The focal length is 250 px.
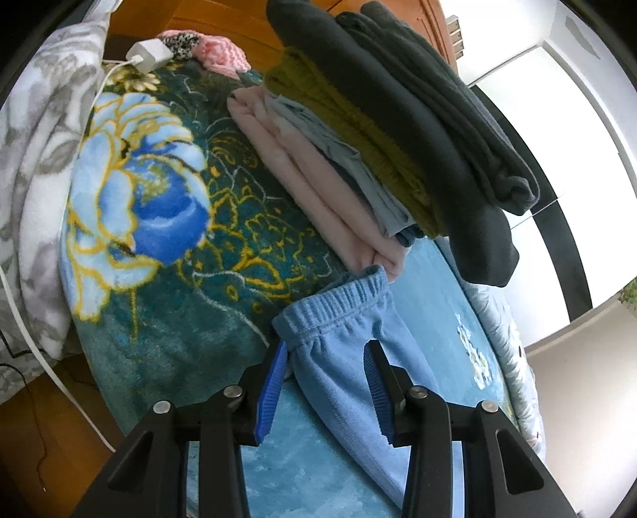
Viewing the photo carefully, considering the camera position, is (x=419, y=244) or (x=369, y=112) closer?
(x=369, y=112)

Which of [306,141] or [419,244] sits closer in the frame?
[306,141]

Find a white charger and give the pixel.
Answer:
(149, 54)

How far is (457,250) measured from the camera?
0.667ft

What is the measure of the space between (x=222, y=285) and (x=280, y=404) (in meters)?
0.083

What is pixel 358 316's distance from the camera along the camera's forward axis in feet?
0.569

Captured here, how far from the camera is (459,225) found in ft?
0.597

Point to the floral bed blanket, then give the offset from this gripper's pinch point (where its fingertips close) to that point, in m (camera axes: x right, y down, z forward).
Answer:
(167, 222), offset (-0.099, -0.072, 0.001)

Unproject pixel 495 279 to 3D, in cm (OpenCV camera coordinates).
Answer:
(17.2, -0.1, 19.7)

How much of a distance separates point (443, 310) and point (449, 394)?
0.576 feet

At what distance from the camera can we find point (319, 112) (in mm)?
199

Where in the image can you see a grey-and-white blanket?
(36, 167)

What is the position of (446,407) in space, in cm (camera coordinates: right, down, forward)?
(4.2, 4.2, 6.6)

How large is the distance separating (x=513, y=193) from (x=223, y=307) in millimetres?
236

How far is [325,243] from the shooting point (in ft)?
0.812

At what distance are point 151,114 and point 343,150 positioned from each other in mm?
194

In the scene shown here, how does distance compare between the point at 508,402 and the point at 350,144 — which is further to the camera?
the point at 508,402

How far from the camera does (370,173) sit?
219 mm

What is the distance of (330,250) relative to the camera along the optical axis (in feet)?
0.815

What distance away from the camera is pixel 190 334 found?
0.118m
